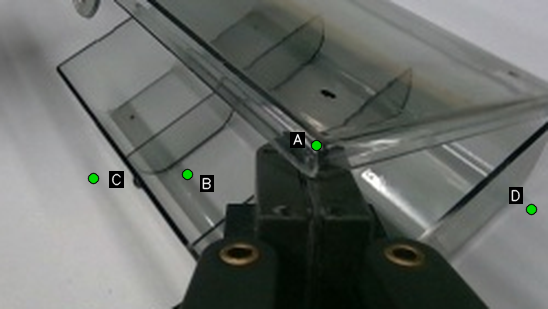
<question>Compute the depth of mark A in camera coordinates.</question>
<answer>Somewhere near 8.3 centimetres.</answer>
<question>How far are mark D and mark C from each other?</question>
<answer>About 20.3 centimetres, straight-line.</answer>
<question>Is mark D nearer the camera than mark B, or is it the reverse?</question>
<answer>Going with mark D.</answer>
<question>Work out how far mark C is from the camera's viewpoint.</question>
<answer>That's 24.5 centimetres.</answer>
